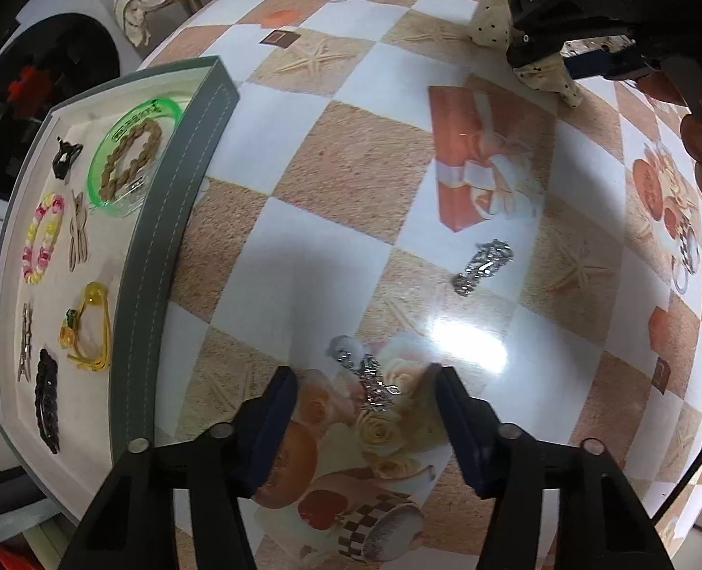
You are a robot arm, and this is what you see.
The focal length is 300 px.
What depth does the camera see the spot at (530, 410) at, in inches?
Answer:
4.6
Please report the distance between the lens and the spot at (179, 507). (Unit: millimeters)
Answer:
116
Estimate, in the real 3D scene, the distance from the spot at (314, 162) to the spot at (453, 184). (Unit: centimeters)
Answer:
6.9
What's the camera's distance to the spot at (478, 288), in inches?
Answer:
5.0
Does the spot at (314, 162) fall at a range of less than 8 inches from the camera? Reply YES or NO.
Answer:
YES
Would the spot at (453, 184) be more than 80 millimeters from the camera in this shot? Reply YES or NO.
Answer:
YES
